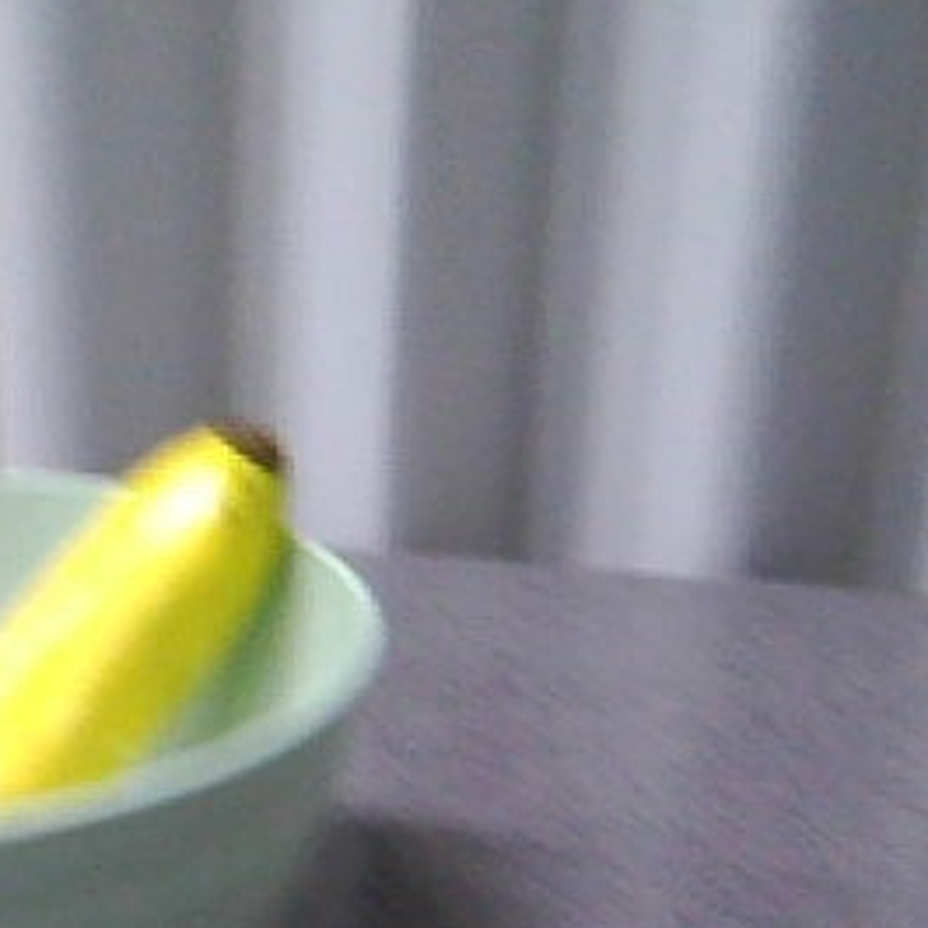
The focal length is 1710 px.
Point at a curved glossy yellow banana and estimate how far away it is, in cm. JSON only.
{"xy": [75, 653], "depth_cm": 36.0}
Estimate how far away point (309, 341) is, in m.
0.682
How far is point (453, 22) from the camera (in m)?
0.630
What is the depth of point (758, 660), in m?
0.581
